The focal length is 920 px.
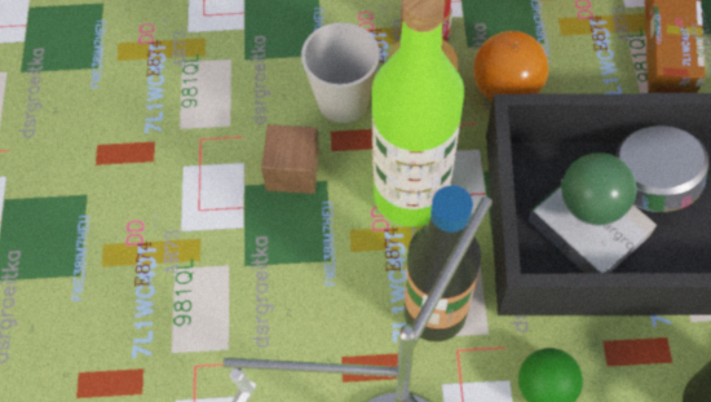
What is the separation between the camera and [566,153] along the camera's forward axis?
3.102 feet

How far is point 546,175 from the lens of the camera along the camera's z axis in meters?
0.94

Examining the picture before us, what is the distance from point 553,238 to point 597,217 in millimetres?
76

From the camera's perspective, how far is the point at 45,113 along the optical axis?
0.99 metres

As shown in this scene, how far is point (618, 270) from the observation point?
886 mm

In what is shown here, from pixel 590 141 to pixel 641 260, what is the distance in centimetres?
13.7

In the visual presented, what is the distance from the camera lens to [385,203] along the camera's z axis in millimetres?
894

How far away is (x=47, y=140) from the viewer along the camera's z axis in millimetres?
971

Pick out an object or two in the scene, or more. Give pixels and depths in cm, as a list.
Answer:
- bottle (432, 260): 72.1 cm
- ball (599, 189): 81.1 cm
- block (291, 158): 89.7 cm

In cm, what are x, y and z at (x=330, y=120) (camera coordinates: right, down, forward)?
(-2.6, -8.4, 97.3)

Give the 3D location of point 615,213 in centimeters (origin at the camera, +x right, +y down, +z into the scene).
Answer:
(23.2, 1.2, 82.0)

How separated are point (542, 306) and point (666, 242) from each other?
15.1 centimetres

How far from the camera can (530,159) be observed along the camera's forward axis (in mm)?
943

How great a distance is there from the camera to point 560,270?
888mm

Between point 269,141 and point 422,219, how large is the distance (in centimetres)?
16.8
